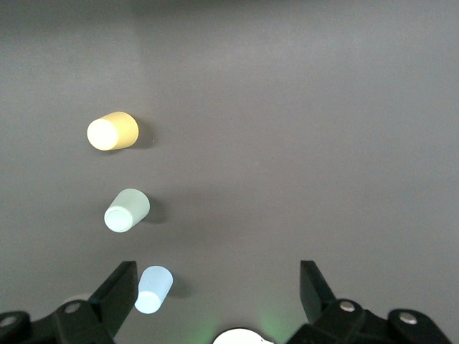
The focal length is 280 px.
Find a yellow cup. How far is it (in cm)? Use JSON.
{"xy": [115, 130], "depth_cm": 49.7}
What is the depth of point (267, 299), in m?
0.688
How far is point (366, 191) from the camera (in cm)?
61.6
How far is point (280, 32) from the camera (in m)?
0.531
